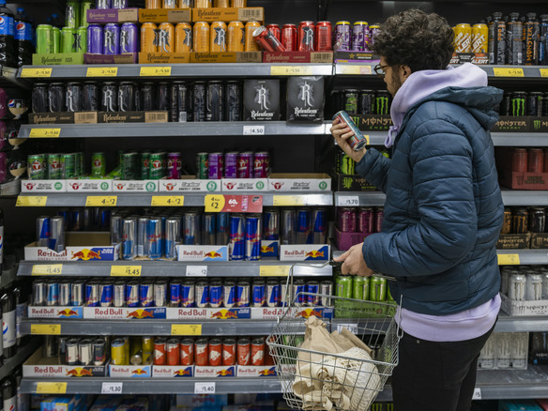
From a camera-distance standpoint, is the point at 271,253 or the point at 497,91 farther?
the point at 271,253

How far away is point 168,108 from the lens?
8.77 ft

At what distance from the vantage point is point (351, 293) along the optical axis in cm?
271

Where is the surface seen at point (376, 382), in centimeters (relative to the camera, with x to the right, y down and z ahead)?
(30, 52, 156)

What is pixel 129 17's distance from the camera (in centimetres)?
266

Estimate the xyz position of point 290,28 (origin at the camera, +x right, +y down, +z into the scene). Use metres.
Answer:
(0.08, -0.90, 2.66)

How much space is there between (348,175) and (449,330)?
115 centimetres

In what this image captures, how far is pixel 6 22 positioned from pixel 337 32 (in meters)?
1.67

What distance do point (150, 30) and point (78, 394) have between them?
1995 mm

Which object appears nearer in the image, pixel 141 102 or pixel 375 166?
pixel 375 166

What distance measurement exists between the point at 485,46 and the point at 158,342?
89.8 inches

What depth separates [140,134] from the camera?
8.58ft

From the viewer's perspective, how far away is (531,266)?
9.71 ft

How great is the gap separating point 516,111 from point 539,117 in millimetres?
112

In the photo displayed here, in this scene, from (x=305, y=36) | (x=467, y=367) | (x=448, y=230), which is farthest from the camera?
(x=305, y=36)

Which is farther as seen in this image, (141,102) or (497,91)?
(141,102)

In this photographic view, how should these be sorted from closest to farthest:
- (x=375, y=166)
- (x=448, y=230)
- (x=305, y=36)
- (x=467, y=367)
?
(x=448, y=230) < (x=467, y=367) < (x=375, y=166) < (x=305, y=36)

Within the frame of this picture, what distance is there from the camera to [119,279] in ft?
9.09

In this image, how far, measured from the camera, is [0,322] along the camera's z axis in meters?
2.60

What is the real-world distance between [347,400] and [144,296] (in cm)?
152

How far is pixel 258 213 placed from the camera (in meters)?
2.70

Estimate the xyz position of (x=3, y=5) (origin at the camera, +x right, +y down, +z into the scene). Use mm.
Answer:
(-1414, -1046, 2717)

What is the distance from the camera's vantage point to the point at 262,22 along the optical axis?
270cm
